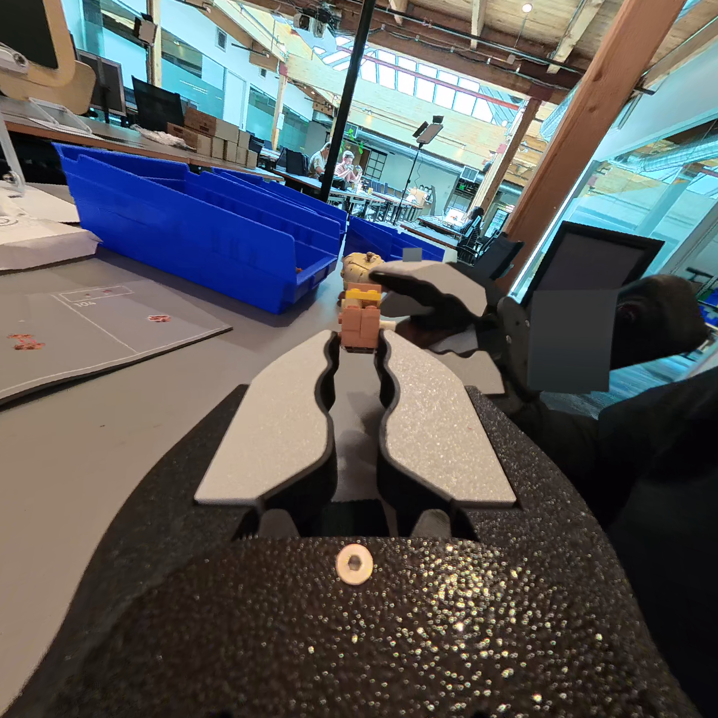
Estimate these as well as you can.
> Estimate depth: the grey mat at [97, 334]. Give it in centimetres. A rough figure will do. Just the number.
25
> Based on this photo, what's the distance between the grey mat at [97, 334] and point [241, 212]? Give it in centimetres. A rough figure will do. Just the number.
36
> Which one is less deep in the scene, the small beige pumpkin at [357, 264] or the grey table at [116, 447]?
grey table
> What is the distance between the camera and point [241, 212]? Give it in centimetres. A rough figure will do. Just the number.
52
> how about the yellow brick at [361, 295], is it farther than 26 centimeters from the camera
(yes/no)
no
